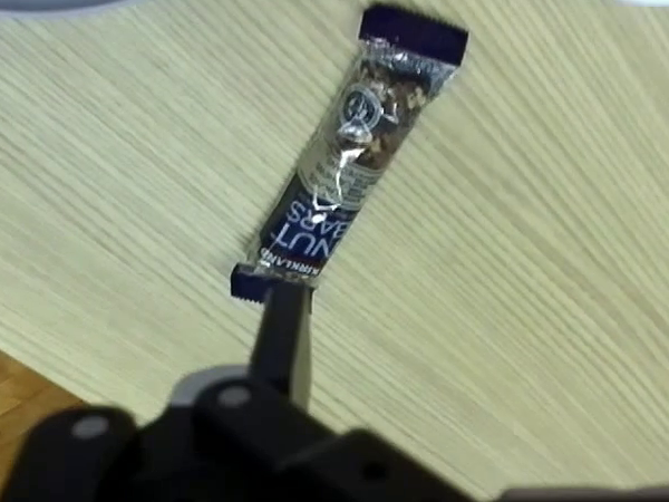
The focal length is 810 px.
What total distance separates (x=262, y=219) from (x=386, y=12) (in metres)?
0.12

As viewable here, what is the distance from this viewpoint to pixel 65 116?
0.36 m

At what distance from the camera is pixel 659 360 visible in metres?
0.46

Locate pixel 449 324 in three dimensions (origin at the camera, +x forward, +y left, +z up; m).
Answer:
(0.437, -0.062, -0.039)

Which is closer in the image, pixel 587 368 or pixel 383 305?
pixel 383 305

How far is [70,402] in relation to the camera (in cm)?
153.1

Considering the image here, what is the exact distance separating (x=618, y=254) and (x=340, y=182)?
0.507 feet

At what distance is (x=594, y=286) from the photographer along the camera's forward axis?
1.380 ft

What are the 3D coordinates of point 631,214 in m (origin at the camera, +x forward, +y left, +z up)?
(0.392, -0.146, 0.018)

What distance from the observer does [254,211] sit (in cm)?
38.9

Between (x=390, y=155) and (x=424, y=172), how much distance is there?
1.18 inches

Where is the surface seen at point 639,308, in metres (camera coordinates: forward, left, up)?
(0.431, -0.164, -0.031)

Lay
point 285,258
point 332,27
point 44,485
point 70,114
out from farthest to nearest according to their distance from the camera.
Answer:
point 285,258
point 70,114
point 332,27
point 44,485

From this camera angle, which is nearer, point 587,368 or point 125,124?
point 125,124

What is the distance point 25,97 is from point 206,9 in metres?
0.09

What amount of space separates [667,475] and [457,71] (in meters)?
0.33

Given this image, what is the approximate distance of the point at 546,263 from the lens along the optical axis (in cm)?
41.1

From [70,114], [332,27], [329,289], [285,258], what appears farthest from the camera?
[329,289]

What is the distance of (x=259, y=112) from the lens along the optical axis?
356 millimetres

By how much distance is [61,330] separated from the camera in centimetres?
43.5

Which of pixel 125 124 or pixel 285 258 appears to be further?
pixel 285 258

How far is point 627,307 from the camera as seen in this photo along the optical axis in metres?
0.43

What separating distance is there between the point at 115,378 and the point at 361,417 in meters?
0.14
